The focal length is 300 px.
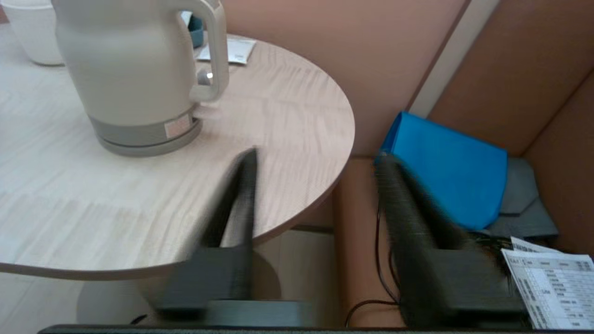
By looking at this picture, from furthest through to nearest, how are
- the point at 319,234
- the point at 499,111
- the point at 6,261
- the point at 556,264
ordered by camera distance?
1. the point at 319,234
2. the point at 499,111
3. the point at 556,264
4. the point at 6,261

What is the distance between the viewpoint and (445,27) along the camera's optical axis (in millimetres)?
690

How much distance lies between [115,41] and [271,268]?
895mm

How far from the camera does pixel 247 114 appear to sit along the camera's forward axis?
481 millimetres

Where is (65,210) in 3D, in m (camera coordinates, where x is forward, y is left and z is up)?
(0.318, 0.251, -0.047)

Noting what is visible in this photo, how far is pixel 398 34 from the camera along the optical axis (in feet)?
2.302

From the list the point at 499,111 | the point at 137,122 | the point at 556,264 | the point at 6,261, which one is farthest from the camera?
the point at 499,111

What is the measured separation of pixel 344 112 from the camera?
1.690 feet

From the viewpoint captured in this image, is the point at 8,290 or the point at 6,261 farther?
the point at 8,290

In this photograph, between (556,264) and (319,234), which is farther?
(319,234)

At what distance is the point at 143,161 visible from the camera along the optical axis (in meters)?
0.383

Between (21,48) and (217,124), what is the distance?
0.427 m

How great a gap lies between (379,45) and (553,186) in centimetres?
56.4

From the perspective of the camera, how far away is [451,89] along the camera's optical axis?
766 millimetres

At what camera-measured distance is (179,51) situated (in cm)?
34.1

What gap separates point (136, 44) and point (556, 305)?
0.805m

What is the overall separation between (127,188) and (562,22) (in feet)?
2.775

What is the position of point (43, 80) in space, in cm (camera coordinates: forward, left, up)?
(47.9, 41.5, 14.0)

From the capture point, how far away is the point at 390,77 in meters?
0.783

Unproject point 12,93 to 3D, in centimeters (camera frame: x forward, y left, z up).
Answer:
(45.0, 43.5, 11.3)

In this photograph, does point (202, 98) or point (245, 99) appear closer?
point (202, 98)

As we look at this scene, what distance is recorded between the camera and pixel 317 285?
3.302 feet

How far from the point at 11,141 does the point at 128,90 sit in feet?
0.644
